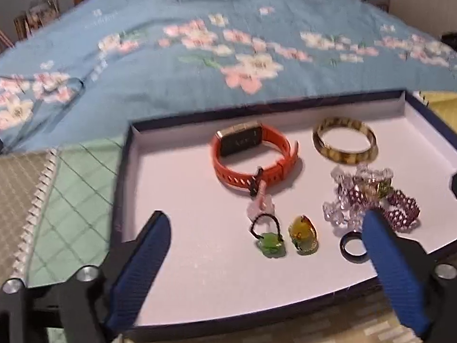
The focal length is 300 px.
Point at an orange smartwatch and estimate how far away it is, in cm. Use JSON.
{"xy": [237, 138], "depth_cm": 25.3}
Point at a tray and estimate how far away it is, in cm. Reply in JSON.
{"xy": [213, 285], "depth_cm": 16.3}
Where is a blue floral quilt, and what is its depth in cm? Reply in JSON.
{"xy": [205, 54], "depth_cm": 56.1}
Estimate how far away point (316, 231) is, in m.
0.197
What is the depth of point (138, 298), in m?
0.070
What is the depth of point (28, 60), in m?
0.759
